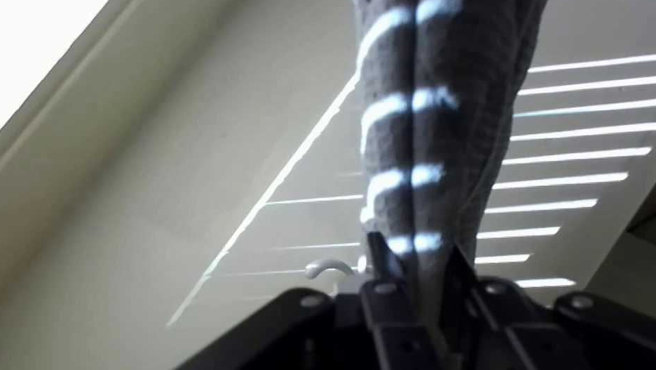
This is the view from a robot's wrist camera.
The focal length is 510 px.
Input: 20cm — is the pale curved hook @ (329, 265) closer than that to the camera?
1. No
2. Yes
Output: 1
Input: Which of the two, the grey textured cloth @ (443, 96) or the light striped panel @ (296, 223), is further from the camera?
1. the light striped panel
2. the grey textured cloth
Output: 1
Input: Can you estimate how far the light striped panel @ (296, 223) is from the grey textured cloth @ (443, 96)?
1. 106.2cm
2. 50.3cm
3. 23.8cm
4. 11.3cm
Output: 3
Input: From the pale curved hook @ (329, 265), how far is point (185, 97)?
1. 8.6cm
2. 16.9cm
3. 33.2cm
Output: 2
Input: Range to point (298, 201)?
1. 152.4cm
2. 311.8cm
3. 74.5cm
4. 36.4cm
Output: 4
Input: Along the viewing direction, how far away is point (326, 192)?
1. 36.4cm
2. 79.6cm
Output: 1
